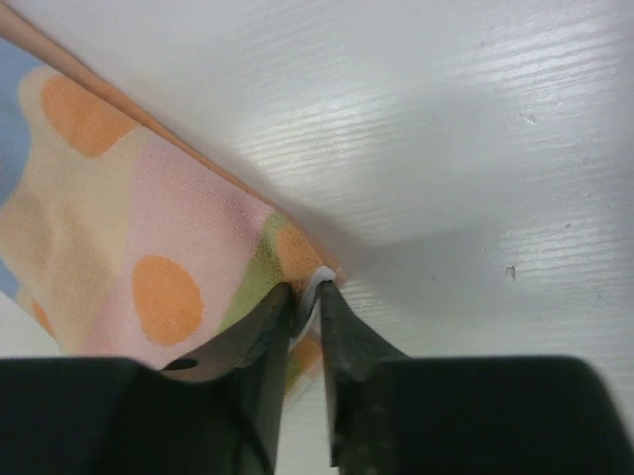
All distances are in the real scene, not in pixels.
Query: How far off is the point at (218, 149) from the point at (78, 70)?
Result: 7.9cm
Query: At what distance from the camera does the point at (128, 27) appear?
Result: 17.1cm
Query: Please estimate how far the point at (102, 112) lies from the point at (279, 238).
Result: 10.1cm
